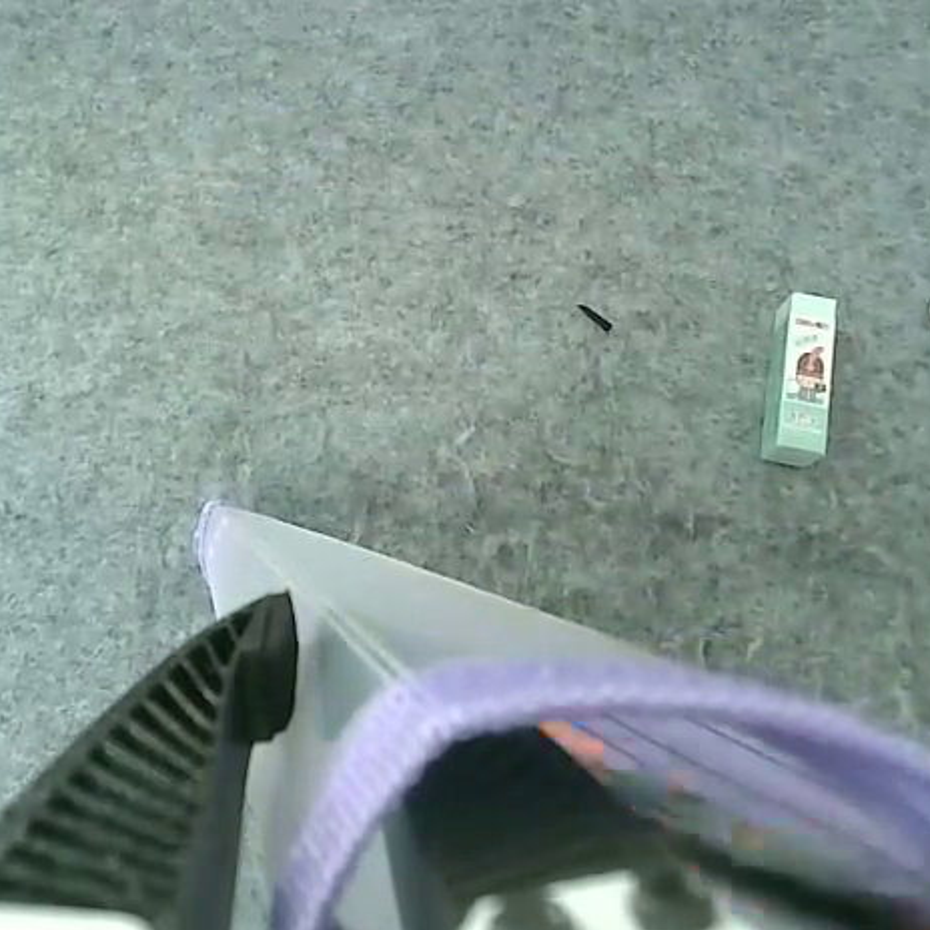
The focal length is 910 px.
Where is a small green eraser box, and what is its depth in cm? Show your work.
Pixel: (800, 385)
Opposite edges: (791, 466), (809, 294)
Size in the image = sqrt((809 - 791)**2 + (466 - 294)**2) = 173 px
Physical size ~ 5.3 cm
Distance = focal length * physical size / size in the image = 910 * 5.3 / 173 = 27.9 cm
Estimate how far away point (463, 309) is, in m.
0.279
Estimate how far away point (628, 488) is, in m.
0.279
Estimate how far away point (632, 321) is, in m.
0.282
